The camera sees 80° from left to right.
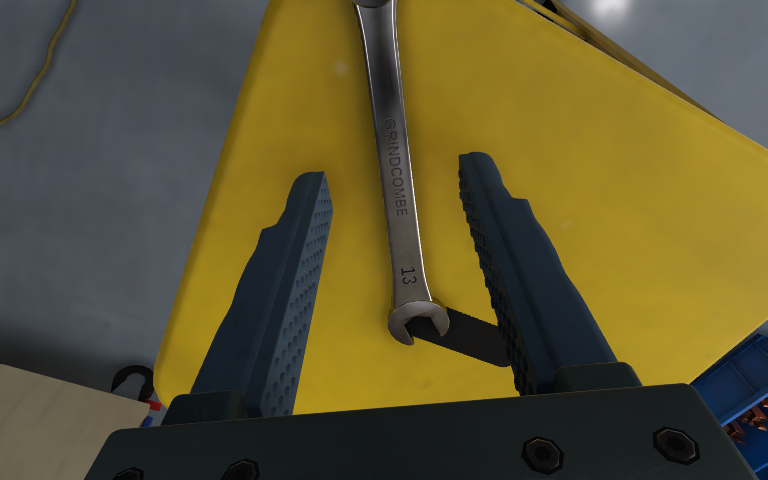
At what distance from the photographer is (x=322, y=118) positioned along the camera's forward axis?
0.568ft

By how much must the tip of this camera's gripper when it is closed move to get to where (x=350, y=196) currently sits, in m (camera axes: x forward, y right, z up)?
(0.024, -0.017, -0.002)

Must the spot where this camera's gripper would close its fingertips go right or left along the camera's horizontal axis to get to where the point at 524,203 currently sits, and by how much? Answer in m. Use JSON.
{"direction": "right", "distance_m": 0.035}

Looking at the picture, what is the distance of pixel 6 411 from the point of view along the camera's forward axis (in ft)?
3.019

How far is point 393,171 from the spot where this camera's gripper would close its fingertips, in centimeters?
1.3

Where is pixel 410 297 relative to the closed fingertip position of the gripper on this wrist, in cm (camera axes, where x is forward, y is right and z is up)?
(4.6, 0.9, -4.7)

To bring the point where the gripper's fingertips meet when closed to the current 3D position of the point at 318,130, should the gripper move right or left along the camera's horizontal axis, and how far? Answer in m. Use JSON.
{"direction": "left", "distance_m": 0.028}

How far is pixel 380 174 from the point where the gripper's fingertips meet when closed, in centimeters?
1.5

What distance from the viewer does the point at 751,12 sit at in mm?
745

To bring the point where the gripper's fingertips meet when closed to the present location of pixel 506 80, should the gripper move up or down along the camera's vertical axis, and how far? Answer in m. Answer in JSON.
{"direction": "up", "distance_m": 0.037}

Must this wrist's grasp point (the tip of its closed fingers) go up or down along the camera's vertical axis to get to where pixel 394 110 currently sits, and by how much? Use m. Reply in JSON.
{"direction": "up", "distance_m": 0.026}

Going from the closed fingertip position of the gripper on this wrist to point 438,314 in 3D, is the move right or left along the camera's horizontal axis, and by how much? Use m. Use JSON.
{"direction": "right", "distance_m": 0.022}

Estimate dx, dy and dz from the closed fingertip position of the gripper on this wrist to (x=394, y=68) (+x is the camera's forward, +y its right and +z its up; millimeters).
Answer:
(-9, 0, 38)

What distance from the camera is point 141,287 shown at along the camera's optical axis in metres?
1.032

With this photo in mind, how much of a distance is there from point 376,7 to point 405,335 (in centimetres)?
14.5

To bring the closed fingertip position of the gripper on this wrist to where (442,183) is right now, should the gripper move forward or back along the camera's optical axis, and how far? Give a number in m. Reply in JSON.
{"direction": "forward", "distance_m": 0.021}

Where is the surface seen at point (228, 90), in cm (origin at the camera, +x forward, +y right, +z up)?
(80.3, -27.1, 26.1)

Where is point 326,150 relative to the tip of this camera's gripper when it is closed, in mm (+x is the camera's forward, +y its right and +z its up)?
(13, -26, 14)
